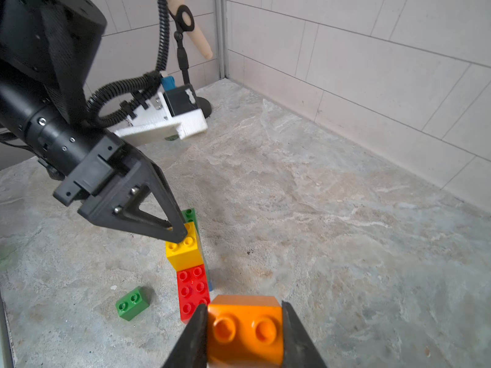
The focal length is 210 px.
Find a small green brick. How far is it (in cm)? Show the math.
Pixel: (131, 304)
Opposite edges: (125, 295), (138, 314)
Size in pixels = √((138 − 125)² + (314 − 295)²) = 23 px
Real size ≈ 3.1 cm
Depth = focal length × real size / size in pixels = 210 × 3.1 / 23 = 28.3 cm
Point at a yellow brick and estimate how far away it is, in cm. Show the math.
Pixel: (184, 253)
Opposite edges: (166, 252), (198, 242)
Size in pixels = √((198 − 166)² + (252 − 242)²) = 34 px
Real size ≈ 3.4 cm
Depth = focal length × real size / size in pixels = 210 × 3.4 / 34 = 21.0 cm
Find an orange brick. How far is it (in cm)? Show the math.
Pixel: (246, 339)
Opposite edges: (207, 331), (282, 330)
Size in pixels = √((282 − 207)² + (331 − 330)²) = 75 px
Real size ≈ 2.8 cm
Depth = focal length × real size / size in pixels = 210 × 2.8 / 75 = 7.8 cm
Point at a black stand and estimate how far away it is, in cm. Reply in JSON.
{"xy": [182, 27], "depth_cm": 49.5}
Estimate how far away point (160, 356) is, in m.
0.270
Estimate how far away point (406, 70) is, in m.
0.409
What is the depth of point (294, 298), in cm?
31.1
